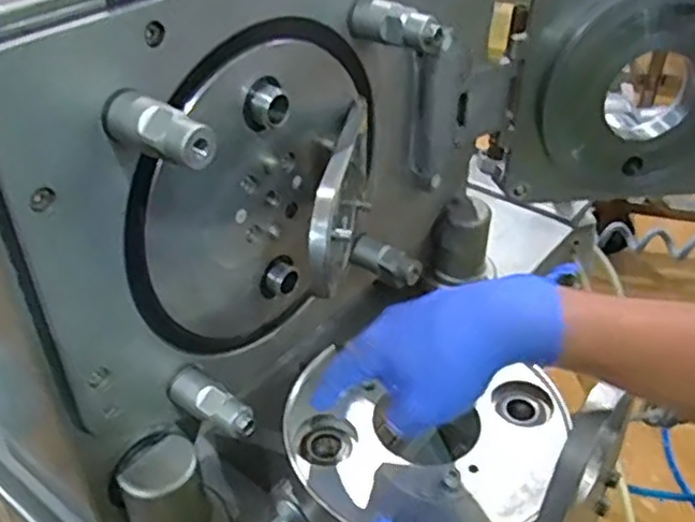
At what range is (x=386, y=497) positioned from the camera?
0.469 metres

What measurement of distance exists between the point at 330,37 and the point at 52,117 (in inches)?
8.89

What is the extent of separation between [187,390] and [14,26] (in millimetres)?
273

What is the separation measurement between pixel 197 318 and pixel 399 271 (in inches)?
7.68

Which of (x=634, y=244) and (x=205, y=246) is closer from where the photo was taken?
(x=205, y=246)

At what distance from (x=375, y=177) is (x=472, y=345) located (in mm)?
313

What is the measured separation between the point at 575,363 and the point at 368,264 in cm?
30.7

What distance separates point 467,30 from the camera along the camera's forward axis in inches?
27.01

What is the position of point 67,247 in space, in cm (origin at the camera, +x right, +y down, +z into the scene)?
(-16.0, -0.8, 40.6)

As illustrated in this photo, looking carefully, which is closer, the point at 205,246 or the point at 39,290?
the point at 39,290

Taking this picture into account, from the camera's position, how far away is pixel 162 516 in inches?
21.84

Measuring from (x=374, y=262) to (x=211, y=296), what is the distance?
0.171 m

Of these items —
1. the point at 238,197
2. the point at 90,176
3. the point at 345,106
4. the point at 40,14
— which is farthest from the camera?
the point at 345,106

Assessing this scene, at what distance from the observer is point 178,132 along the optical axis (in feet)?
1.211

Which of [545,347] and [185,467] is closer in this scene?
[545,347]

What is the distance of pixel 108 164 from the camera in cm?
40.8

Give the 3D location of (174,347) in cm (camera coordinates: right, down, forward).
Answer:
(-12.5, 6.2, 51.5)

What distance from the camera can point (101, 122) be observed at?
39.6 cm

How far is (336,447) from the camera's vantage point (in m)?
0.529

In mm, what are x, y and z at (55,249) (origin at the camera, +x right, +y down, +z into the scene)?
(-164, -6, 400)

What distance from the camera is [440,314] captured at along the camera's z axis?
0.400 metres

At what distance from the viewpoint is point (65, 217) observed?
0.399m

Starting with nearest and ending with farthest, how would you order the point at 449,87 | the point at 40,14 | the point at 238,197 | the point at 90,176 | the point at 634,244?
the point at 40,14 → the point at 90,176 → the point at 238,197 → the point at 449,87 → the point at 634,244
